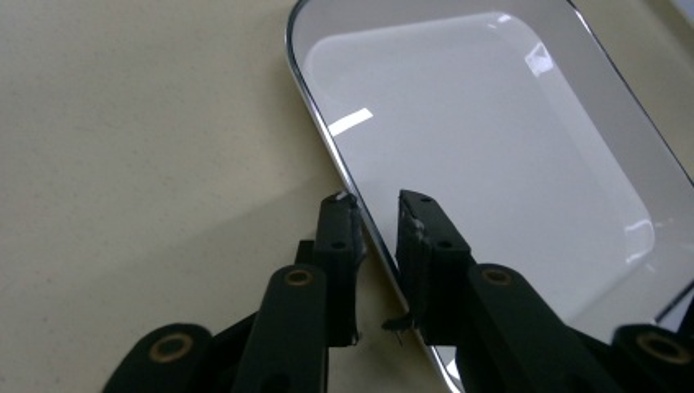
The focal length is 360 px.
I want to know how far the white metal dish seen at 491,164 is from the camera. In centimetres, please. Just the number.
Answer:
16.3
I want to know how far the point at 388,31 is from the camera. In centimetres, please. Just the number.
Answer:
16.2
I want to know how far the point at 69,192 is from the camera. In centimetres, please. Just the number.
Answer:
9.8
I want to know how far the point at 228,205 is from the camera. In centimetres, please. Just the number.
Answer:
11.2
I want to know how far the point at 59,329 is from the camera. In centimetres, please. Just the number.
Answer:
8.9
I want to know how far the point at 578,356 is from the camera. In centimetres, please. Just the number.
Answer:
5.0
